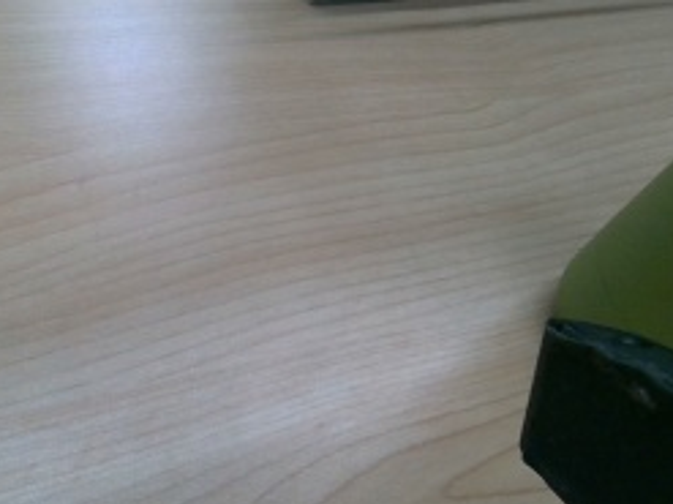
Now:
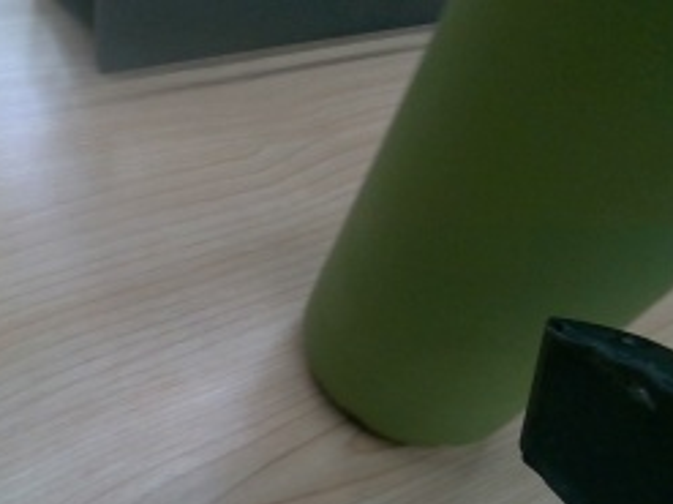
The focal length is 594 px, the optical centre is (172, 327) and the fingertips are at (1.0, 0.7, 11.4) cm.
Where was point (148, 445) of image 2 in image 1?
[384, 406]
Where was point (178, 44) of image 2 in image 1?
out of view
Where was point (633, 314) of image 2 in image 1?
out of view
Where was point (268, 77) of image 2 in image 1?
[495, 25]
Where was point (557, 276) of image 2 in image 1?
out of view
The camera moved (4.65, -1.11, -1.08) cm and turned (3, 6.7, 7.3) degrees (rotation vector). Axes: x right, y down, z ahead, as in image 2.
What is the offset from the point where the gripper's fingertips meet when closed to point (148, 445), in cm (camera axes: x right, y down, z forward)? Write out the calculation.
In image 1: (384, 406)
Lens distortion: small
With the camera's turn undone = (384, 406) rotated by (-3, -6.7, -7.3) degrees = (320, 412)
Parallax in x = 320 - 148 = 172 px
Pixels from centre = 320 - 172 = 148 px
Depth = (focal length * move right - pixels from centre * move ahead) / parallax = (594 * 4.65 - 148 * (-1.08)) / 172 = (2762.1 - (-159.84)) / 172 = 2921.94 / 172 = 17.0 cm
Right of the camera = (x - centre x) * depth / focal length = (148 - 172) * 17.0 / 594 = -0.7 cm
Down from the camera = (y - centre y) * depth / focal length = (445 - 327) * 17.0 / 594 = 3.4 cm
From the fingertips = (right, down, depth) - fingertips = (-0.7, 3.4, 17.0) - (1.0, 0.7, 11.4) = (-1.7, 2.7, 5.6) cm
If I closed now, would that point be between the fingertips? no
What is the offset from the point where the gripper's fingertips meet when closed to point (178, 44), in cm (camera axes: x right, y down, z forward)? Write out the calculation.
In image 1: out of view, so can't triangulate
Depth by eye ≈ 27.9 cm
Right of the camera = (x - centre x) * depth / focal length = (178 - 172) * 27.9 / 594 = 0.3 cm
Down from the camera = (y - centre y) * depth / focal length = (44 - 327) * 27.9 / 594 = -13.3 cm
From the fingertips = (right, down, depth) - fingertips = (0.3, -13.3, 27.9) - (1.0, 0.7, 11.4) = (-0.7, -14.0, 16.5) cm
If I closed now, would that point be between the fingertips? no
